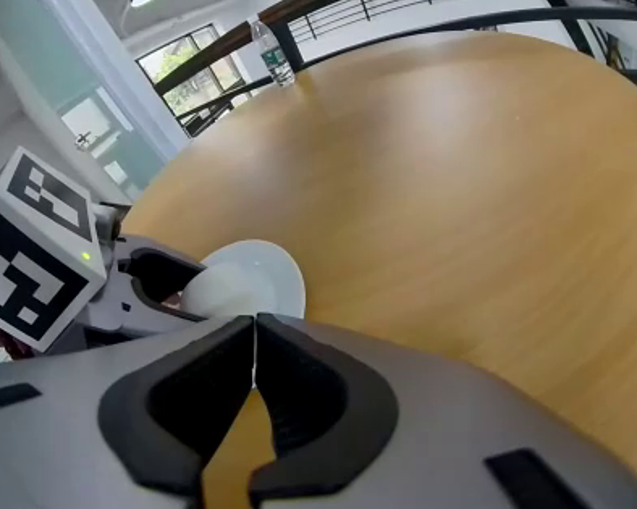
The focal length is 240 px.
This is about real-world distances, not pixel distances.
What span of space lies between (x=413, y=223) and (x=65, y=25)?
56.65 inches

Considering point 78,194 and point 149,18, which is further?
point 149,18

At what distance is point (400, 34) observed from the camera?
1.690 ft

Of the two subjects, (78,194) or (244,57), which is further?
(244,57)

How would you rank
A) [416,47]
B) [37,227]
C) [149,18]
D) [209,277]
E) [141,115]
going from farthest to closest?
1. [149,18]
2. [141,115]
3. [416,47]
4. [209,277]
5. [37,227]

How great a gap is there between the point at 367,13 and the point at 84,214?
21.319 ft

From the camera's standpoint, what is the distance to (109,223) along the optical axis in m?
0.12

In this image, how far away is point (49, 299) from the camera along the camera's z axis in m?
0.07

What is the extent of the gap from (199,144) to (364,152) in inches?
19.83

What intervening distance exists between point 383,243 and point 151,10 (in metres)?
5.03

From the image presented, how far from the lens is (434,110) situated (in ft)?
0.93

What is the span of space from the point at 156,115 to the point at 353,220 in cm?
120.3

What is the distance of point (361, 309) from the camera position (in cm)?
18.9

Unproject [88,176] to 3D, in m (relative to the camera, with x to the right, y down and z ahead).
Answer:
(-3.239, -0.940, 2.349)

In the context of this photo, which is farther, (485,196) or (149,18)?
(149,18)

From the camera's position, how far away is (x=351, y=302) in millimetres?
194

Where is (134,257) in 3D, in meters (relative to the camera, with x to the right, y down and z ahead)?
(-0.142, 0.010, 0.160)

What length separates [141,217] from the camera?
1.404ft

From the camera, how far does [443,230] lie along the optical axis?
0.652ft

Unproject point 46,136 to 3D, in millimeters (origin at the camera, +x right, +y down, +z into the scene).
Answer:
(-3674, -1401, 1731)

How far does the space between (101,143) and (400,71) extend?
168.0 centimetres

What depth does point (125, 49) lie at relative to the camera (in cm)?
61.8

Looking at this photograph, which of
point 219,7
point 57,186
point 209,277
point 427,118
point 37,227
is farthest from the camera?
point 219,7
